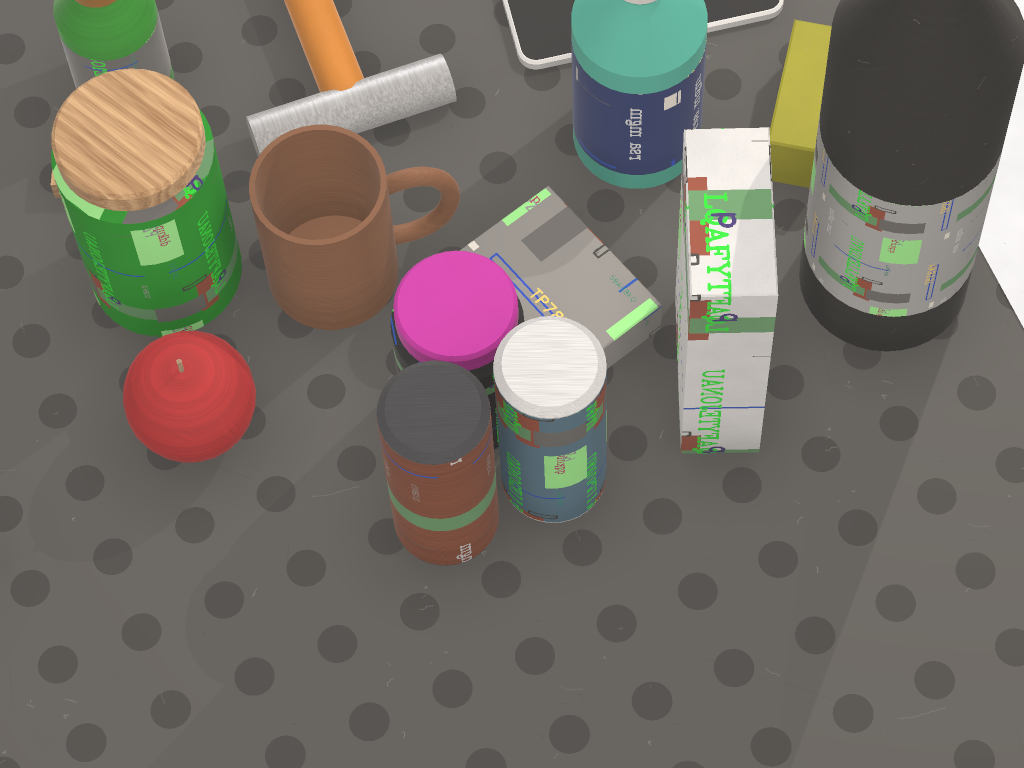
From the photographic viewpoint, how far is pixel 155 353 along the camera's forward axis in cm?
144.1

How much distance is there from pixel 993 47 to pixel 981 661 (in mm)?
321

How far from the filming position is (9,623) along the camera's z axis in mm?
1443

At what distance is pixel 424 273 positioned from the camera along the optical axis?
1.393 meters

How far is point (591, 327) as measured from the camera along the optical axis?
1473mm

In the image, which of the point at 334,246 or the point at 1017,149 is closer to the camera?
the point at 334,246

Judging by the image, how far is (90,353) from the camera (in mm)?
1506

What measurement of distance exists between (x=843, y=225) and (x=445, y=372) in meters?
0.210

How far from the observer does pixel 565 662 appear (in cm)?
142.6

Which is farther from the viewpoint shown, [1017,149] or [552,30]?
[1017,149]

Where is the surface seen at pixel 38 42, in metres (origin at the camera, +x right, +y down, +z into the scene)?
(-0.260, -0.188, 1.589)

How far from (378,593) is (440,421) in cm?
14.3

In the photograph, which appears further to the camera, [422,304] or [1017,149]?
[1017,149]

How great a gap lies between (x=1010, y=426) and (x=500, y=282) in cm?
28.2

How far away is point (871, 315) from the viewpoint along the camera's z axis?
146.1 cm

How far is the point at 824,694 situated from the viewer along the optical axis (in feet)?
4.643

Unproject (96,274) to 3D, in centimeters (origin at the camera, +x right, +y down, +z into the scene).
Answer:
(-21.0, -5.5, 146.3)

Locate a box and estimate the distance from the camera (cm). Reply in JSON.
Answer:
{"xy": [725, 288], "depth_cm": 131.4}

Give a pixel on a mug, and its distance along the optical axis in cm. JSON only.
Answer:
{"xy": [327, 203], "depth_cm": 152.1}
